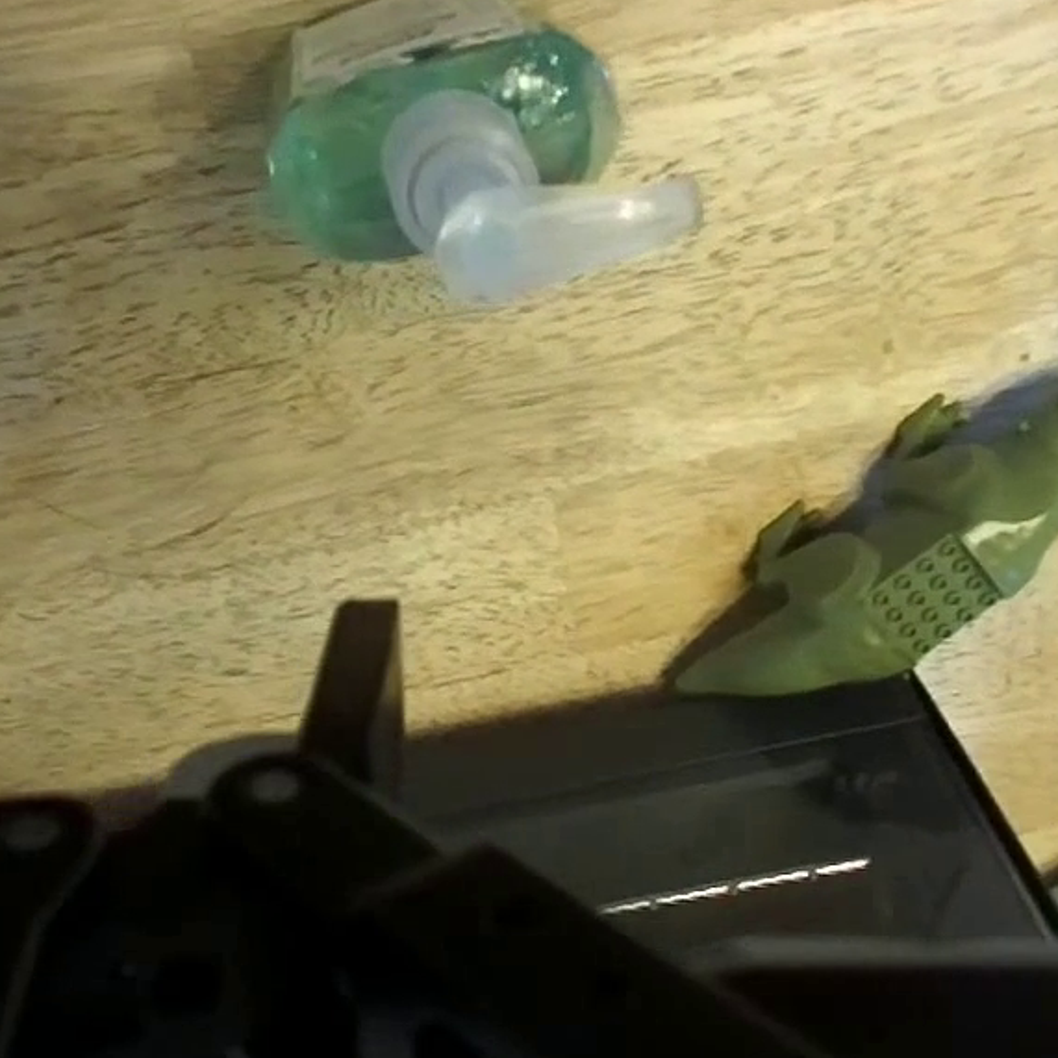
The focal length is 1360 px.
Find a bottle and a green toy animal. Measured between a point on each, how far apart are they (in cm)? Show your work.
Bottle: pixel (445, 112), depth ~ 24.5 cm
Green toy animal: pixel (890, 571), depth ~ 39.8 cm
Gap across the image ~ 15.3 cm
Depth gap = 39.8 - 24.5 = 15.3 cm
Total distance = sqrt(gap across the image**2 + depth gap**2) = sqrt(15.3**2 + 15.3**2) = 21.6 cm
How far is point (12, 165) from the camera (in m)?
0.359
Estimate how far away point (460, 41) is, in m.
0.265
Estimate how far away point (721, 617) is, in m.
0.455
